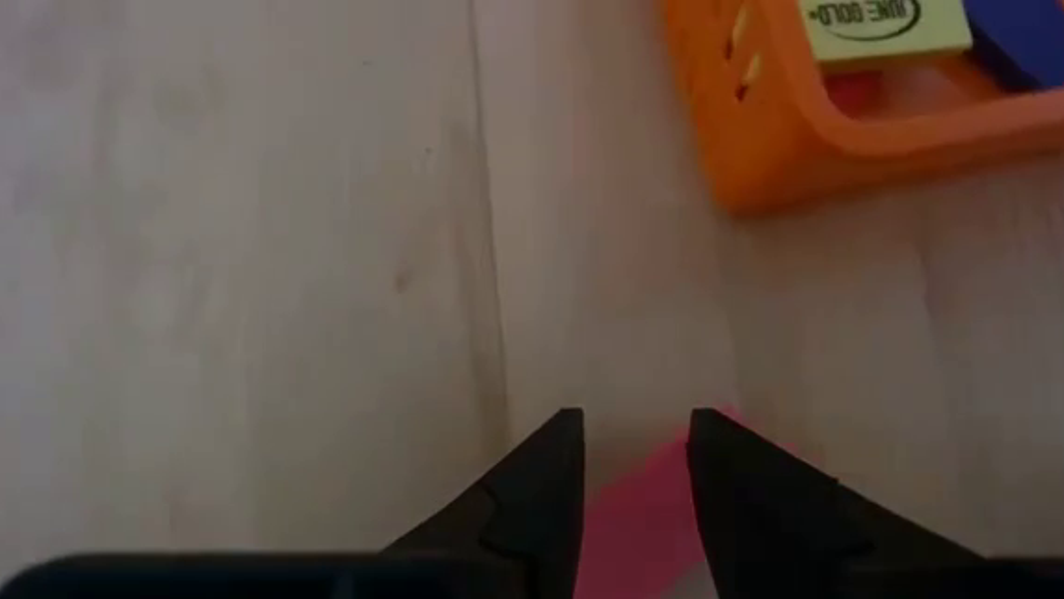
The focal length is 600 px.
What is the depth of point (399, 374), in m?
0.115
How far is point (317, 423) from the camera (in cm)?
11.1
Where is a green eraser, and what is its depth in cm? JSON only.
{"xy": [873, 32], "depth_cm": 12.5}
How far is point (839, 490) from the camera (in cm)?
7.2
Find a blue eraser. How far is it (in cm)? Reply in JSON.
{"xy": [1038, 51], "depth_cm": 14.1}
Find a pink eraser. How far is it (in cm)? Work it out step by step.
Pixel: (642, 544)
Endpoints: (591, 502), (664, 591)
Size in pixels = sqrt((664 - 591)^2 + (591 - 502)^2) = 115 px
Real size ≈ 2.2 cm
Distance = focal length * real size / size in pixels = 600 * 2.2 / 115 = 11.5 cm
